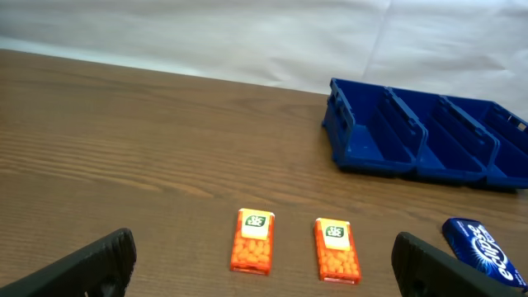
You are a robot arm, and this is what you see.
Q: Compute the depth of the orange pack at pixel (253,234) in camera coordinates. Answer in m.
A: The depth is 0.263 metres.
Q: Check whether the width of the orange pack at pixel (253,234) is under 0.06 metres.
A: yes
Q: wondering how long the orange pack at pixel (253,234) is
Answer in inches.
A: Roughly 2.5 inches at its longest.
